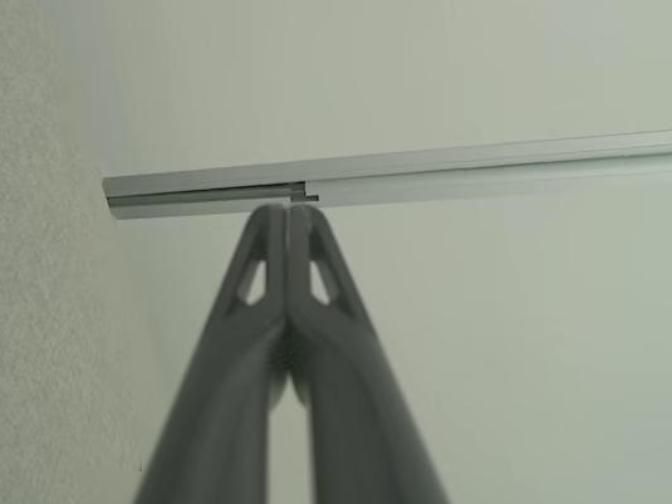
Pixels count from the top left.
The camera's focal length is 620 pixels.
1. does the camera sit more than 100 centimeters from the surface at (x=396, y=164)
(yes/no)
No
2. does the camera sit more than 100 centimeters from the surface at (x=568, y=167)
(yes/no)
No
3. does the camera sit more than 200 centimeters from the surface at (x=579, y=327)
(yes/no)
No
4. does the camera sit more than 50 centimeters from the surface at (x=608, y=365)
(yes/no)
Yes
